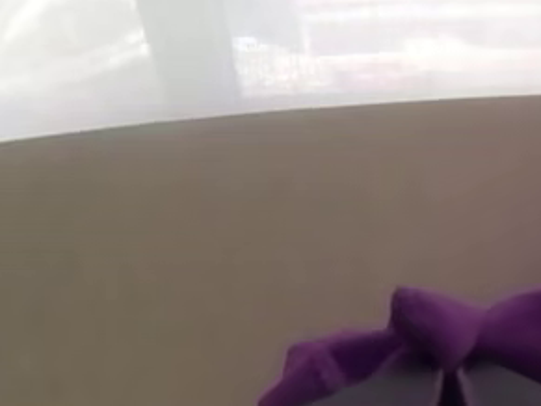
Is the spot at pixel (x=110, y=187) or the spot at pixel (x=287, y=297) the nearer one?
spot at pixel (x=287, y=297)
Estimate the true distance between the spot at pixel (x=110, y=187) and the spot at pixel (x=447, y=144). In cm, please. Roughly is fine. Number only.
22
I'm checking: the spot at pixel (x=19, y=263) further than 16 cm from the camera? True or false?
True
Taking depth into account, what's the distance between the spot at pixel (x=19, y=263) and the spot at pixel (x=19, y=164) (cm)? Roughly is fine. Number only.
9
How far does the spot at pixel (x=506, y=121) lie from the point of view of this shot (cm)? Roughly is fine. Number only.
40
